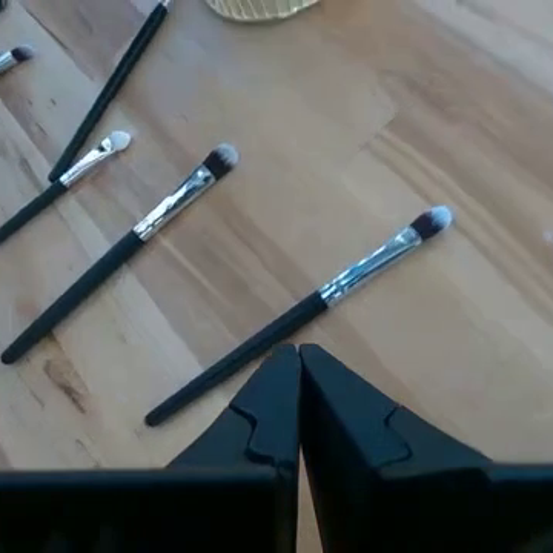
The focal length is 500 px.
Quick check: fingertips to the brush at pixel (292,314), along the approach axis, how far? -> 0.07 metres
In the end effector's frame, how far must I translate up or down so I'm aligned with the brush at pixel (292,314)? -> down 0.02 metres
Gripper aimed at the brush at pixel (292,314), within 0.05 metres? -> yes
